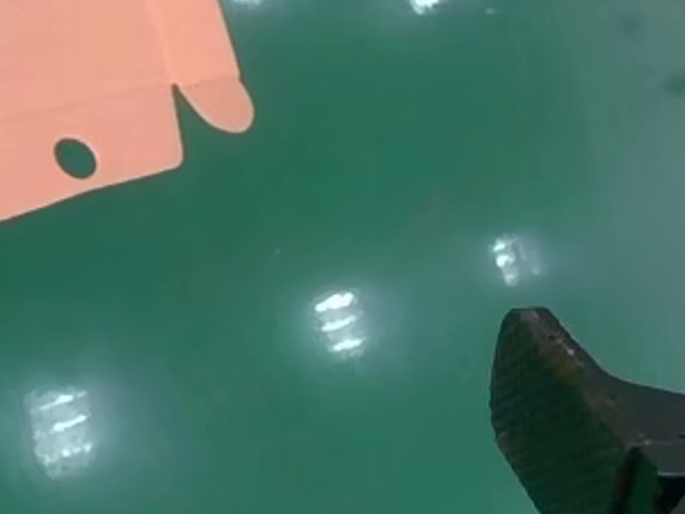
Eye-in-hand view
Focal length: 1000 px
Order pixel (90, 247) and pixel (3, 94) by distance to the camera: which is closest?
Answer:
Should be pixel (3, 94).
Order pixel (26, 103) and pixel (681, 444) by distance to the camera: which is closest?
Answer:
Should be pixel (681, 444).
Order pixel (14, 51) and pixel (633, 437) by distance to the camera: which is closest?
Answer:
Should be pixel (633, 437).
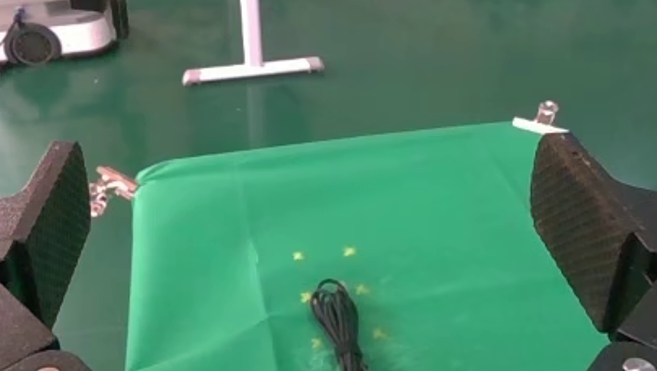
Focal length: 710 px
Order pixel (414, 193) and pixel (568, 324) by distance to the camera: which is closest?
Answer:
Should be pixel (568, 324).
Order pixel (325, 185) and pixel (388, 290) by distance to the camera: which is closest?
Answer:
Should be pixel (388, 290).
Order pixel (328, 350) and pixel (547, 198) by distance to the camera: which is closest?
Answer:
Should be pixel (547, 198).
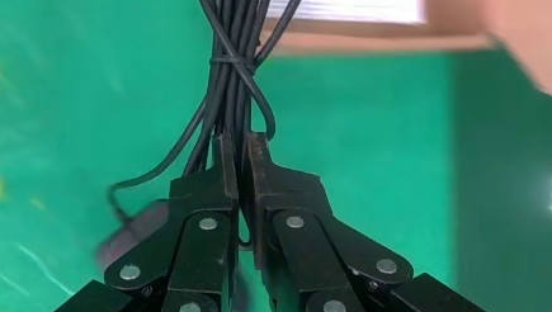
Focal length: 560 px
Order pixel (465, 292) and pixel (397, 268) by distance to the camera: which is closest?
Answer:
Should be pixel (397, 268).
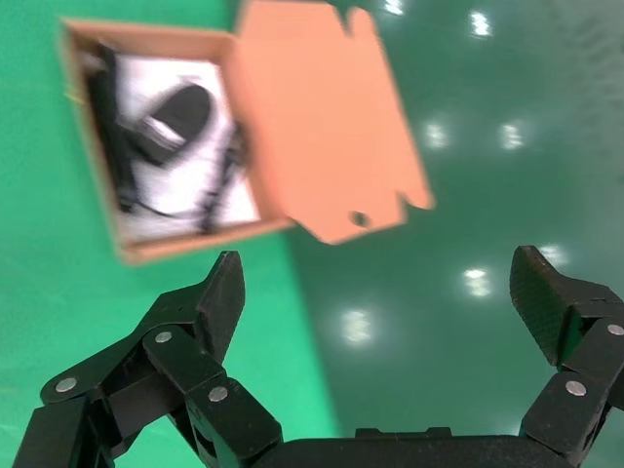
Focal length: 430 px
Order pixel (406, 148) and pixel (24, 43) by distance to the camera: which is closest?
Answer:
Should be pixel (24, 43).
